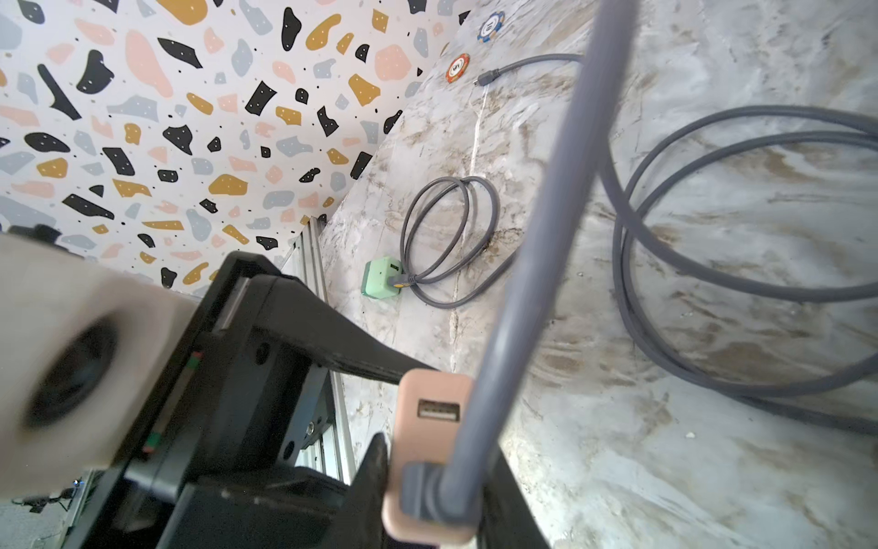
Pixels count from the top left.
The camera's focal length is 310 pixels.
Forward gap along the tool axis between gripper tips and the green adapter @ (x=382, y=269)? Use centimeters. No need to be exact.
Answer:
about 25 cm
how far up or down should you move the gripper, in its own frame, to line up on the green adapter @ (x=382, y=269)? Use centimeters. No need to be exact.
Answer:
down 7 cm
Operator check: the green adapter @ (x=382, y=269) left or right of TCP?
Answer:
left
